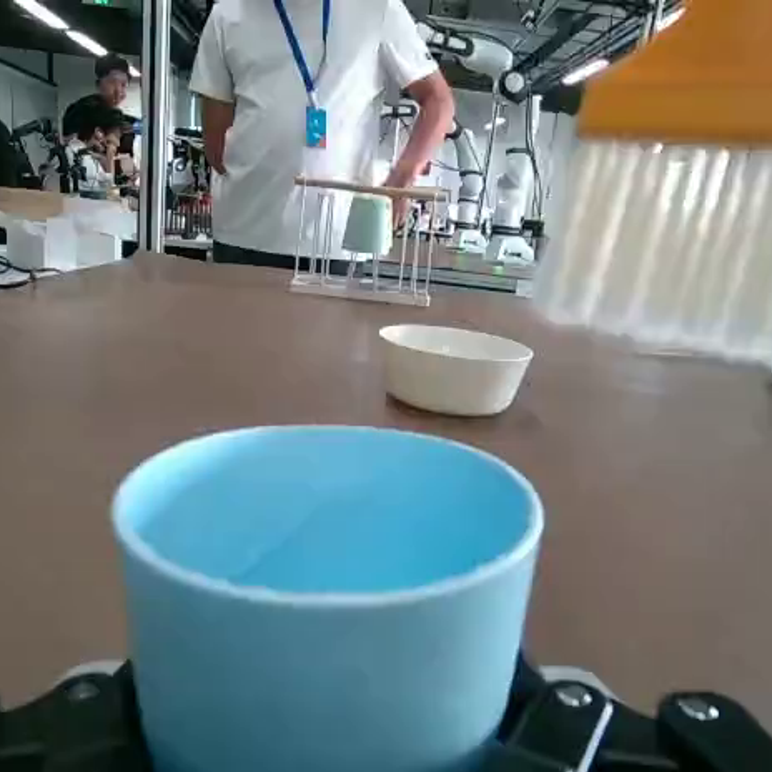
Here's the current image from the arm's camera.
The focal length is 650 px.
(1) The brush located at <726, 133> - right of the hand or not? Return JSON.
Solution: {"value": true}
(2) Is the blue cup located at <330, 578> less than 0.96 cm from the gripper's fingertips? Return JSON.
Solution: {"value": false}
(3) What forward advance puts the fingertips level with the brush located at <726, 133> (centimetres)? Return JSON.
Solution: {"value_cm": 8.8}
